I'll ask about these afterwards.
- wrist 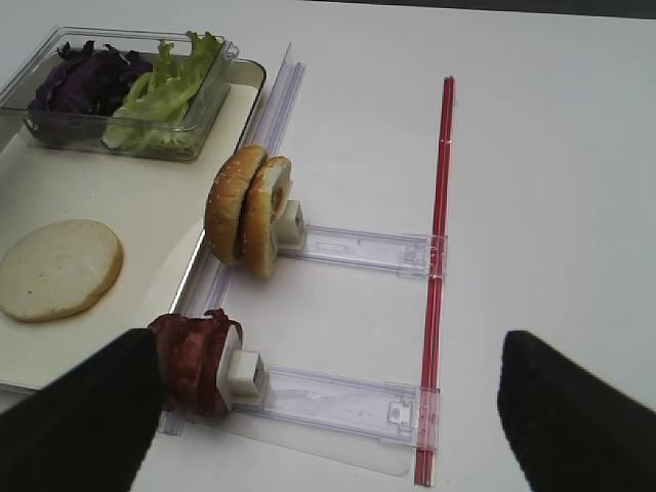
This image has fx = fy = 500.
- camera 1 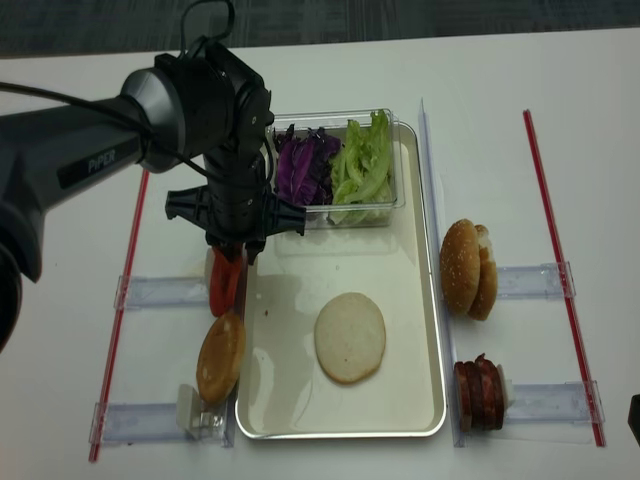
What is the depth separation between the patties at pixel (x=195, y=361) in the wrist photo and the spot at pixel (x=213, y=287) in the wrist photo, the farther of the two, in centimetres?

10.1 centimetres

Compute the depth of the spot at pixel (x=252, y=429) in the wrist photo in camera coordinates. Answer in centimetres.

32.6 centimetres

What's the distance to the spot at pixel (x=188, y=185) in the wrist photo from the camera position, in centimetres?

45.3 centimetres

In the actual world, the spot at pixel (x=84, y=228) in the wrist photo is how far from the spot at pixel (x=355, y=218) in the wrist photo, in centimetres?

21.9 centimetres

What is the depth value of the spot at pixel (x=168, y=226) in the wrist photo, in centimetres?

42.5 centimetres

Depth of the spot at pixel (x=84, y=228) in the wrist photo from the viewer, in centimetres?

40.4 centimetres

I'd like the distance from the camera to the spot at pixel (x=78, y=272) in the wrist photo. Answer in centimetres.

38.1 centimetres

